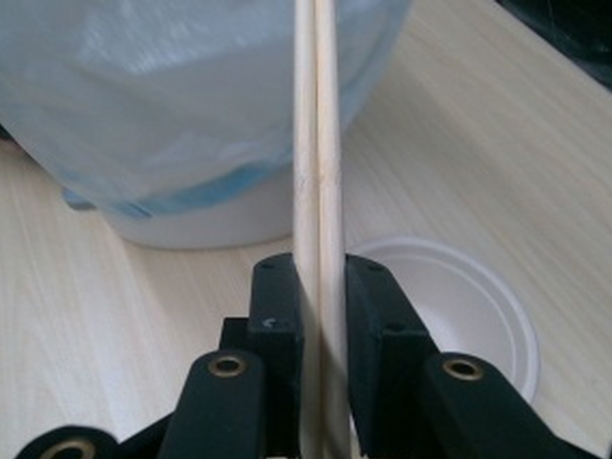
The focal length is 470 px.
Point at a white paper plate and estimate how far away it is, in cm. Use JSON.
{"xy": [469, 305], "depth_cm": 29.3}
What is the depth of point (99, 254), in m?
0.345
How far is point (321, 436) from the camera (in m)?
0.084
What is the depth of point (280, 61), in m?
0.187
